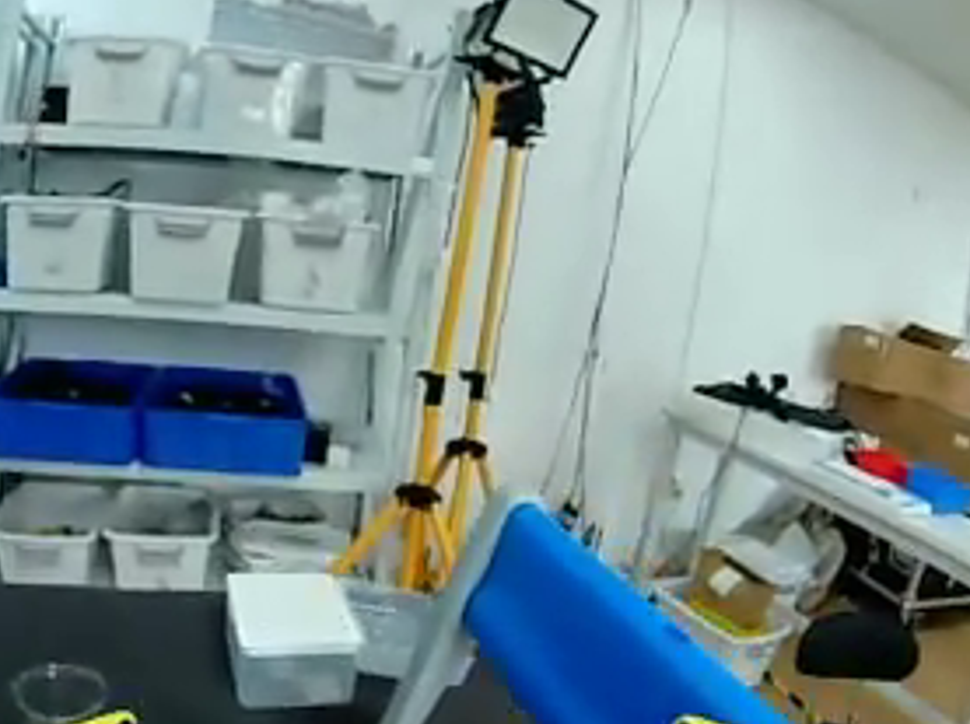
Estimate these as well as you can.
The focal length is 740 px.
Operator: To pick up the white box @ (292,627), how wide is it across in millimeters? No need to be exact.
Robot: 110 mm
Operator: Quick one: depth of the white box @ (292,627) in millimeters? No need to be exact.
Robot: 608 mm
